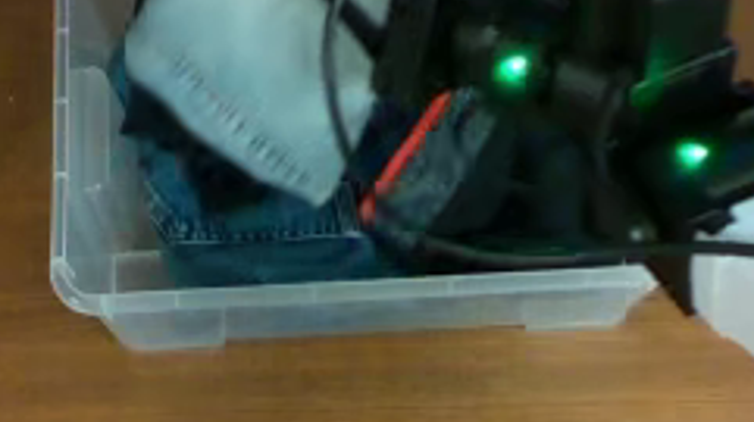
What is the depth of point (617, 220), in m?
0.598
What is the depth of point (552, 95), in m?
0.658
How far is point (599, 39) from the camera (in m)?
0.603
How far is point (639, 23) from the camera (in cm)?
57.6
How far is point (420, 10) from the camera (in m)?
0.643
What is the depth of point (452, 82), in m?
0.690
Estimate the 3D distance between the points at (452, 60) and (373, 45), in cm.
4.8
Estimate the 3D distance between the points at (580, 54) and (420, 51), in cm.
7.2
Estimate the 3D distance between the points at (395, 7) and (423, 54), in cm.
5.2
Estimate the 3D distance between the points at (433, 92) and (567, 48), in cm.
7.0
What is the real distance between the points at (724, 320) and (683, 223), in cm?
4.5
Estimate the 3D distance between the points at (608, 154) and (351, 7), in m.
0.171
